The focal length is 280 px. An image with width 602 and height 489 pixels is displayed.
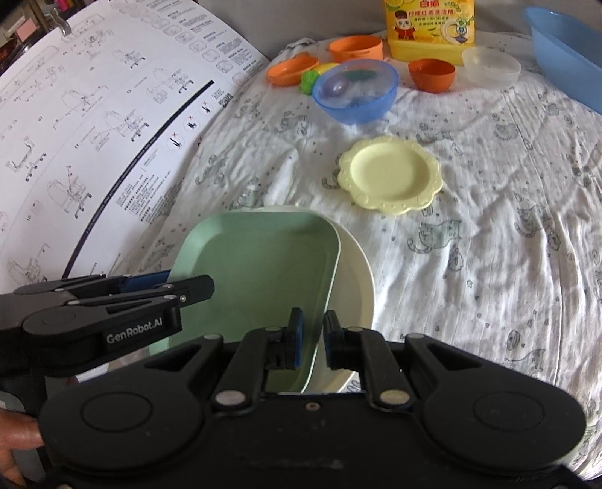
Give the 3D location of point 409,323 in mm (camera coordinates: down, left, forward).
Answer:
(54, -69, 185)

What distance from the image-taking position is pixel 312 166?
0.29 m

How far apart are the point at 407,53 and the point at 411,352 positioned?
1.548 feet

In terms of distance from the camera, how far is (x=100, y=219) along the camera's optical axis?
322mm

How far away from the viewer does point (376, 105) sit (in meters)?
0.27

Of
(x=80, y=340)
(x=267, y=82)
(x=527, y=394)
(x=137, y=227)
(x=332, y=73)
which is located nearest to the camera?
(x=527, y=394)

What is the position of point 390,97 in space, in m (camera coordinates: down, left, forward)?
(-0.166, -0.086, 0.269)

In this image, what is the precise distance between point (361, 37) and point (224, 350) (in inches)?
21.14

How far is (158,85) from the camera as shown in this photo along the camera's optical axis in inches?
15.56

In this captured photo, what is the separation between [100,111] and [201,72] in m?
0.22

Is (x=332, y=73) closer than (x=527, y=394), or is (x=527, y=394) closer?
(x=527, y=394)

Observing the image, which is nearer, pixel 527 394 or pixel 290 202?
pixel 527 394

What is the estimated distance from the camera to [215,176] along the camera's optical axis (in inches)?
13.44

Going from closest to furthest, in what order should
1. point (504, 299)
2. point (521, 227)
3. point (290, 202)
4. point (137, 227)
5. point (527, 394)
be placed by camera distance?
point (527, 394)
point (504, 299)
point (521, 227)
point (290, 202)
point (137, 227)

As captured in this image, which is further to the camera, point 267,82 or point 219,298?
point 267,82

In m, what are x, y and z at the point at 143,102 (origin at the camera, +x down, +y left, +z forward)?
(-0.256, 0.297, 0.377)

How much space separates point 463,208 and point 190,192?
1.054ft

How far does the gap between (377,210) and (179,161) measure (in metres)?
0.34

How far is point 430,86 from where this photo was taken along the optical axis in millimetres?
299

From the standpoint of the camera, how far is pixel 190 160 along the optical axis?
0.41 metres

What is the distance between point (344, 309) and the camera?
18.0 cm

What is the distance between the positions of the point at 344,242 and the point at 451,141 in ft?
0.58

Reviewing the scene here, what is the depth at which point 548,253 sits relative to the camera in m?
0.17
